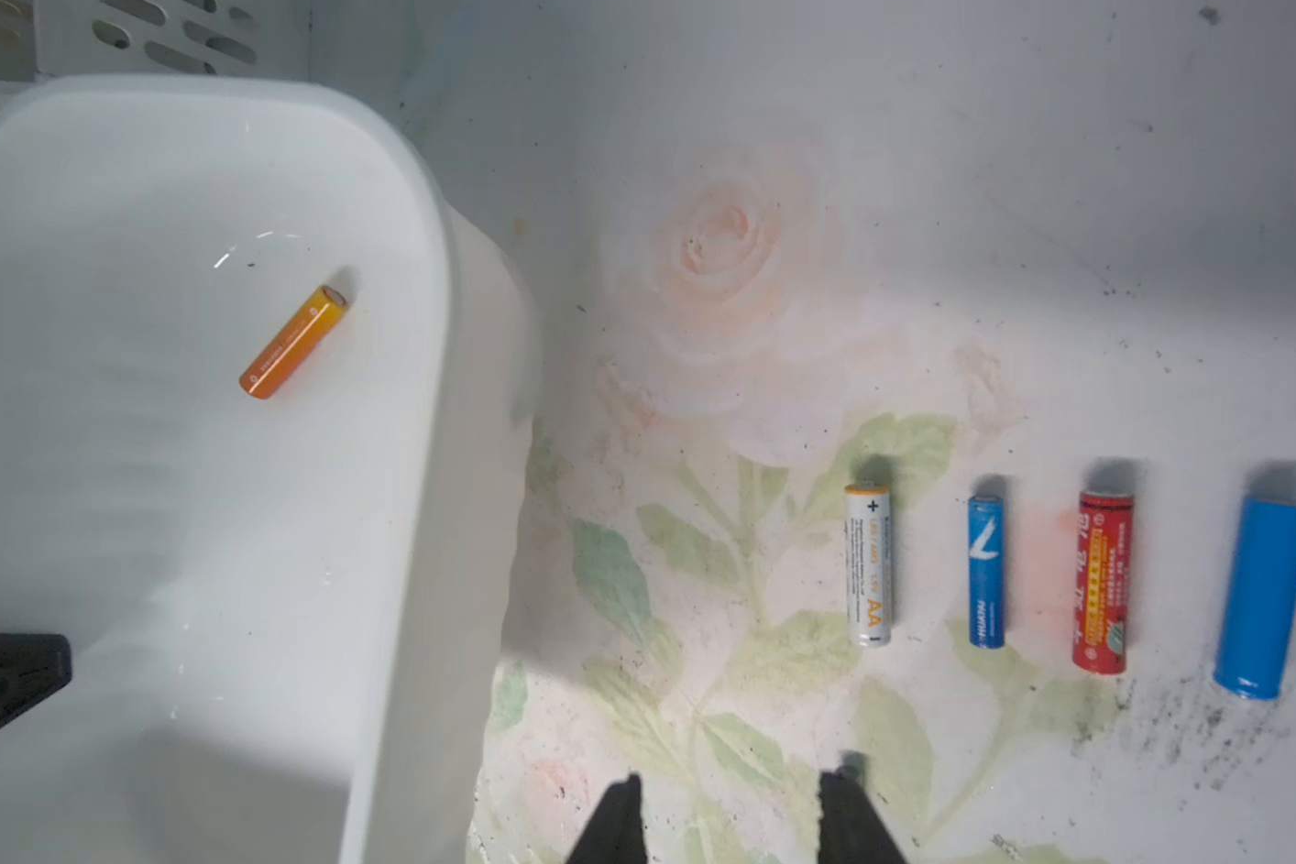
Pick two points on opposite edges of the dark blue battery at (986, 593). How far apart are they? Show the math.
True span: about 4.4 cm
Edges: (986, 496), (986, 648)
Span in pixels = 648 - 496 = 152 px
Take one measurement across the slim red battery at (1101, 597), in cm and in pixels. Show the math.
True span: about 4.8 cm
Edges: (1099, 673), (1106, 495)
Span in pixels = sqrt((1106 - 1099)^2 + (673 - 495)^2) = 178 px
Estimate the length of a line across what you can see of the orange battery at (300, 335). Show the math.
True span: about 5.1 cm
Edges: (250, 393), (338, 292)
Span in pixels = sqrt((338 - 250)^2 + (393 - 292)^2) = 134 px
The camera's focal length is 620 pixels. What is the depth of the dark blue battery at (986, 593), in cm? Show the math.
Distance from the camera = focal length * true span / span in pixels = 620 * 4.4 / 152 = 17.9 cm
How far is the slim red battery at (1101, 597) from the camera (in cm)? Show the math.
Distance from the camera = focal length * true span / span in pixels = 620 * 4.8 / 178 = 16.7 cm
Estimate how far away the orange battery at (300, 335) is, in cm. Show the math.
Distance from the camera = focal length * true span / span in pixels = 620 * 5.1 / 134 = 23.6 cm
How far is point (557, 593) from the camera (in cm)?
26.2
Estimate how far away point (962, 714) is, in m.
0.203
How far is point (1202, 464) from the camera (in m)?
0.172
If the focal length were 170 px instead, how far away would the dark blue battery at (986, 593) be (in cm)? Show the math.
Distance from the camera = focal length * true span / span in pixels = 170 * 4.4 / 152 = 4.9 cm
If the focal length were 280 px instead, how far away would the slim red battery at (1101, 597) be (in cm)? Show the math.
Distance from the camera = focal length * true span / span in pixels = 280 * 4.8 / 178 = 7.6 cm
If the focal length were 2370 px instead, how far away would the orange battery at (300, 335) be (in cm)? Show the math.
Distance from the camera = focal length * true span / span in pixels = 2370 * 5.1 / 134 = 90.2 cm
